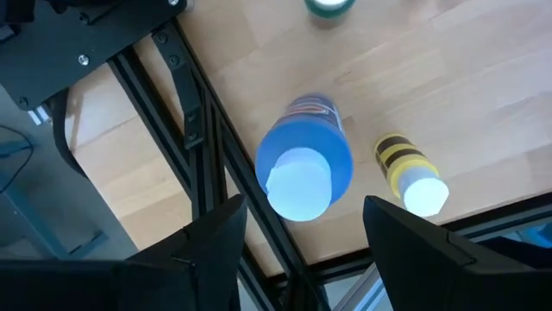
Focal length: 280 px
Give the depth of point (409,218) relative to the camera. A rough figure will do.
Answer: Roughly 8 centimeters.
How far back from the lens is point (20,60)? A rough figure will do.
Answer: Roughly 26 centimeters.
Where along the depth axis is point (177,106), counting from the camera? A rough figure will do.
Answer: Roughly 28 centimeters.
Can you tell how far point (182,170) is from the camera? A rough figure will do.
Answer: Roughly 29 centimeters.
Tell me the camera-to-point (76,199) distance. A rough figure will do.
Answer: Roughly 119 centimeters.
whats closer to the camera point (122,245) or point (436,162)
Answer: Point (436,162).
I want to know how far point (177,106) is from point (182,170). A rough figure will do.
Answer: Roughly 6 centimeters.
